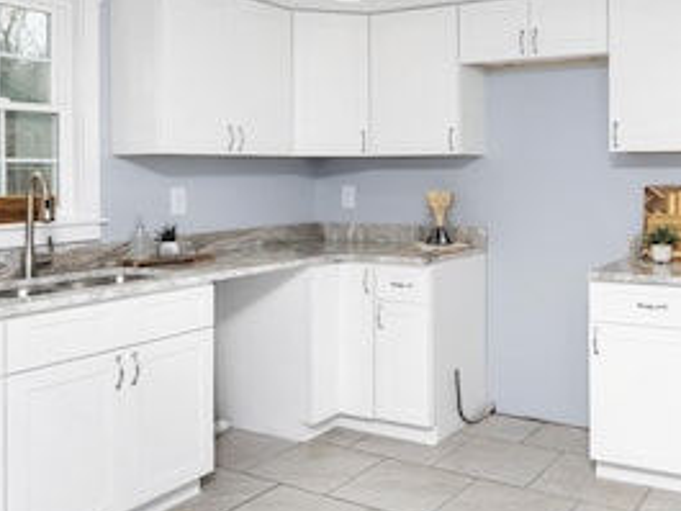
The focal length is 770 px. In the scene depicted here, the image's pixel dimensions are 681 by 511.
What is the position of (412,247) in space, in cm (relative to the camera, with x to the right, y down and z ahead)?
(39, -5, 405)

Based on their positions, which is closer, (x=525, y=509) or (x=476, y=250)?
(x=525, y=509)

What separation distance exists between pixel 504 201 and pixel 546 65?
74 cm

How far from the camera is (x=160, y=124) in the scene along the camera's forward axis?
11.2 feet

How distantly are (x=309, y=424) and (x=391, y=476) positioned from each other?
0.59m

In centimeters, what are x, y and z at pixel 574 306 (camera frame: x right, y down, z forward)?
(119, 26, 381)

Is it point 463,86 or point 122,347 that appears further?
point 463,86

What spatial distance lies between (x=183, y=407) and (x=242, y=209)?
4.44ft

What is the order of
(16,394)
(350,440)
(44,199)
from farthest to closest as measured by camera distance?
(350,440), (44,199), (16,394)

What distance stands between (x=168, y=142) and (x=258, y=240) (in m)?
1.00

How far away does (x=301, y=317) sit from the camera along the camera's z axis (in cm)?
379

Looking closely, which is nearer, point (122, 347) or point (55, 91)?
point (122, 347)

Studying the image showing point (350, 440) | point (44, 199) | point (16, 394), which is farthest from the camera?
point (350, 440)

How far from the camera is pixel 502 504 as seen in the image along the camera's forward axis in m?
3.07

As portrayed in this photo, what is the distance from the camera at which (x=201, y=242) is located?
4.00 m

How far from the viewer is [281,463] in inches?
143

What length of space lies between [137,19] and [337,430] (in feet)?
7.11

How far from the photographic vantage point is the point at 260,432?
4036 millimetres

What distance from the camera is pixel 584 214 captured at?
372 cm

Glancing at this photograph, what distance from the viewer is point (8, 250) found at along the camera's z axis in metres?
3.23

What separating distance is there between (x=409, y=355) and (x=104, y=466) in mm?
1424

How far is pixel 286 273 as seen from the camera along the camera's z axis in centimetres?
383

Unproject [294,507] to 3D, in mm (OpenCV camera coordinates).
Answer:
(-153, 956, 3163)
